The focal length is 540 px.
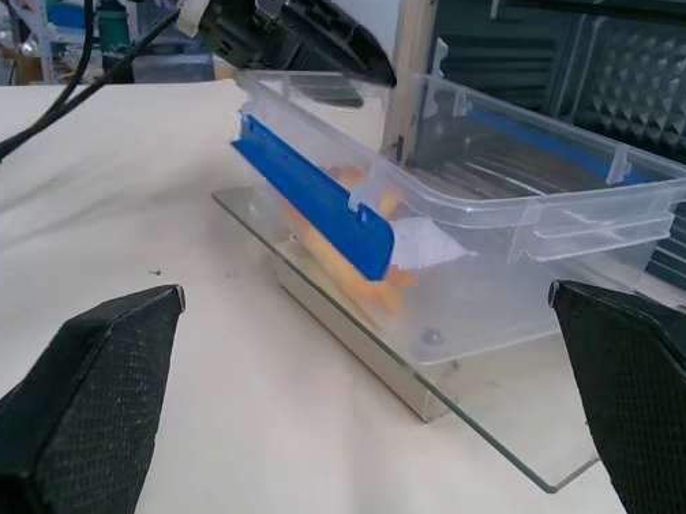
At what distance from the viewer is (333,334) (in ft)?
0.911

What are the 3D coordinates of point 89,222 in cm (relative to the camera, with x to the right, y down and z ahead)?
(-17.2, -2.3, 36.5)

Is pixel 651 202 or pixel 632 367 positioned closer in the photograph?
pixel 632 367

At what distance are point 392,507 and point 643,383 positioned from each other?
141 millimetres

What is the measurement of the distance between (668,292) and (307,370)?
0.183m

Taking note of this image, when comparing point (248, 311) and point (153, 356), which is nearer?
point (153, 356)

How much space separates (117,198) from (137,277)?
0.117m

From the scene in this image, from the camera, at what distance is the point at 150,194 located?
0.412 m

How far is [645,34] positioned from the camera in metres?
0.435

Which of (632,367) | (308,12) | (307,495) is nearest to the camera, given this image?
(632,367)

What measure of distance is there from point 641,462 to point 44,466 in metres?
0.074

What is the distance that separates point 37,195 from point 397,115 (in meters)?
0.268

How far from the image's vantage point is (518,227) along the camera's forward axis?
0.613 feet

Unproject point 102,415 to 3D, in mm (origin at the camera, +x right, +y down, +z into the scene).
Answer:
(-31, 20, 69)

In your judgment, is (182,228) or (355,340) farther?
(182,228)

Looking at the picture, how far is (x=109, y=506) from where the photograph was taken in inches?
2.73

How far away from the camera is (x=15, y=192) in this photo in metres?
0.394

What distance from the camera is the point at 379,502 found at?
7.62 inches

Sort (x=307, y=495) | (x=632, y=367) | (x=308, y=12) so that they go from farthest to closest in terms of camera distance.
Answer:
(x=308, y=12), (x=307, y=495), (x=632, y=367)

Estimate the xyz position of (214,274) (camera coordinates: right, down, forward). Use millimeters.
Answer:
(-77, 11, 326)

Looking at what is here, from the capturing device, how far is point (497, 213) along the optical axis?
0.175 meters

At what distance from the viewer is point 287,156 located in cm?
25.1
